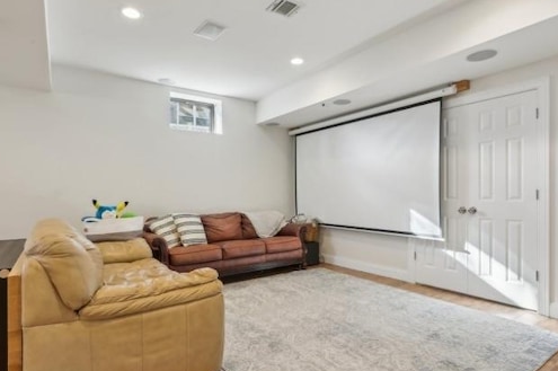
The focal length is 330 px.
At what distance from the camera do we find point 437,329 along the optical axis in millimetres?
2629

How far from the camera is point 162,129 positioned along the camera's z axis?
191 inches

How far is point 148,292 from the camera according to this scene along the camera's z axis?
1.72 m

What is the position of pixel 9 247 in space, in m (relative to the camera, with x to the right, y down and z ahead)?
(-1.82, 0.42, 2.24)

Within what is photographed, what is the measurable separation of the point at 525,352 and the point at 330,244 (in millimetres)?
3372

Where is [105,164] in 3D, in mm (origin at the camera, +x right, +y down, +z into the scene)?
(-2273, -272, 4374)

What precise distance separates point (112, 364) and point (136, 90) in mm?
3927

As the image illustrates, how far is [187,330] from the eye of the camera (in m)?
1.79

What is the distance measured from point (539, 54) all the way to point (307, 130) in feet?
10.9

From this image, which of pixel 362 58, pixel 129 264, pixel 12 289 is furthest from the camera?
pixel 362 58

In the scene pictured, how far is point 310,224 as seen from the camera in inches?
206

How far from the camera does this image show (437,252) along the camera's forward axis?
3.88 meters

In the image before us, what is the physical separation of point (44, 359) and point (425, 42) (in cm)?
365

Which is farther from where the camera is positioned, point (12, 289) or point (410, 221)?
point (410, 221)

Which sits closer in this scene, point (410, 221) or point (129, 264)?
point (129, 264)

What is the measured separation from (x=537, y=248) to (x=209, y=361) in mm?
3145

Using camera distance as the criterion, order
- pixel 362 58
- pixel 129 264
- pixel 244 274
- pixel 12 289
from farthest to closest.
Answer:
pixel 244 274 > pixel 362 58 > pixel 129 264 > pixel 12 289

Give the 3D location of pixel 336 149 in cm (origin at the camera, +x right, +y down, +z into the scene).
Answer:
(92, -57, 521)

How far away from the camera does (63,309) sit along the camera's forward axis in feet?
5.01

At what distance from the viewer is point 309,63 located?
13.5 feet

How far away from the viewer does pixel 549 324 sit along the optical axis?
2.75 metres

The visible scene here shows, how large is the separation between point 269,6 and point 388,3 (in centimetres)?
101

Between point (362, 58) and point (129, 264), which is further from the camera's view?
point (362, 58)
